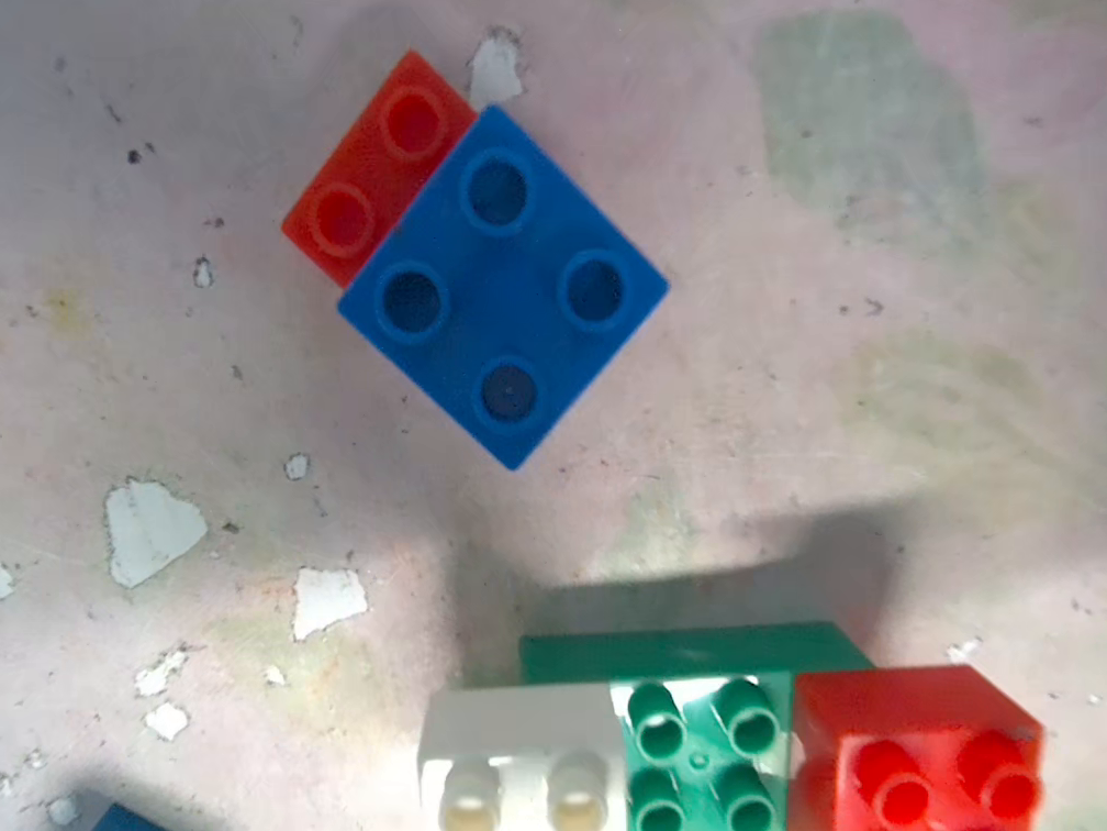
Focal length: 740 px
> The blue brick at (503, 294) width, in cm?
Around 3.1 centimetres.
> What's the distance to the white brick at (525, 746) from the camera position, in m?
Around 0.111 metres.
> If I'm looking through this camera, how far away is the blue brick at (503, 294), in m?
Around 0.094 metres.
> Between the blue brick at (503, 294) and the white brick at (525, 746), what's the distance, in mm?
Around 62 millimetres.
